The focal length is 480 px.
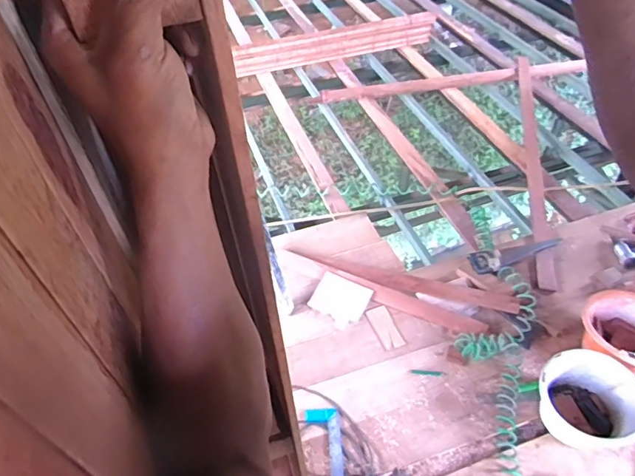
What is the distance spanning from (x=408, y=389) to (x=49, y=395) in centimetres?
151.5

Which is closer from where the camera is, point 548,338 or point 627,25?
point 627,25

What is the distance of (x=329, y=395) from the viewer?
62.52 inches

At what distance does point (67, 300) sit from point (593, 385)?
1.562 metres

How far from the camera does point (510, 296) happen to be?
1.752m

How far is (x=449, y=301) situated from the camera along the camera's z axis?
179.3 centimetres

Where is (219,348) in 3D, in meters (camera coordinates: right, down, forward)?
(-0.065, 0.073, 0.315)

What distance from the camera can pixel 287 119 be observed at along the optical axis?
284.2 cm

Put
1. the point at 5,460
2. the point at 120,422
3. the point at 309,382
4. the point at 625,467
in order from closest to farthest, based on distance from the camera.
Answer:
the point at 5,460 < the point at 120,422 < the point at 625,467 < the point at 309,382

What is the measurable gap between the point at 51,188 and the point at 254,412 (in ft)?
0.657

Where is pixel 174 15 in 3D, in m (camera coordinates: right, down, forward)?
(-0.075, -0.117, 0.248)

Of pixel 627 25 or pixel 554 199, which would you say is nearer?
pixel 627 25

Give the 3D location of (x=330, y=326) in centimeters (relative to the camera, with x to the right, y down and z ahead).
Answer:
(4.6, 33.3, 180.3)

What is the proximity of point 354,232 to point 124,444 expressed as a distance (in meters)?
1.891

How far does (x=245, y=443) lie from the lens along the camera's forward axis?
33.0cm

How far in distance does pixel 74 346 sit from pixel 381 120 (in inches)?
107.98

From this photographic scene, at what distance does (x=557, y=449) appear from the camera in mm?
1387

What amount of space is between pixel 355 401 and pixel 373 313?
36.0 cm

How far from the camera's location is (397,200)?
229.5 cm

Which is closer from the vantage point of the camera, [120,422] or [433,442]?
[120,422]

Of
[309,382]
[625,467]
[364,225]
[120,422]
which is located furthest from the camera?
[364,225]

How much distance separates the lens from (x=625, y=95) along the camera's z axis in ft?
0.859

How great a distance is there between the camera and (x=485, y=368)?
158.8 cm
